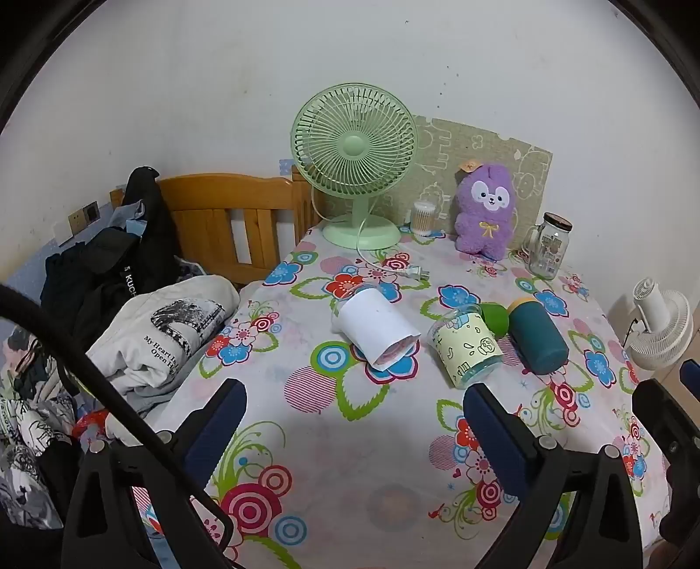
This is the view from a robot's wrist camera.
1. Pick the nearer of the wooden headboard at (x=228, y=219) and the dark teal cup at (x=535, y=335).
The dark teal cup is closer.
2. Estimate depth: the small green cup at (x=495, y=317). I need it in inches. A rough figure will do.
Roughly 12 inches.
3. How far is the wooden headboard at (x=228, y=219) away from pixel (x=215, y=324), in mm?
Around 378 millimeters.
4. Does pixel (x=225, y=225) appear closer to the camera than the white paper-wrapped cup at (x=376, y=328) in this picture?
Nope.
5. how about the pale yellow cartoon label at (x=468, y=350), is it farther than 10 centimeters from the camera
Yep.
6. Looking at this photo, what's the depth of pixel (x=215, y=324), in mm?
528 millimeters from the camera.
